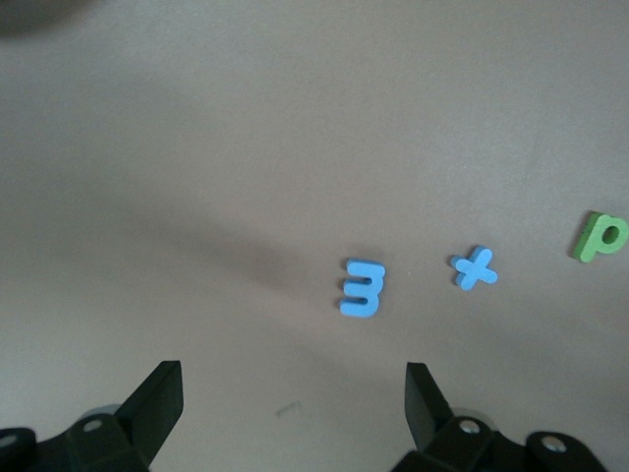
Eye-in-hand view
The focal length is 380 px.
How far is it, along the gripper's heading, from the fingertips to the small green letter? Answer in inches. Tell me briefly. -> 3.4 inches ahead.
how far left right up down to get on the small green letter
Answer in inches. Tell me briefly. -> That's 7.8 inches to the right and 2.3 inches up.
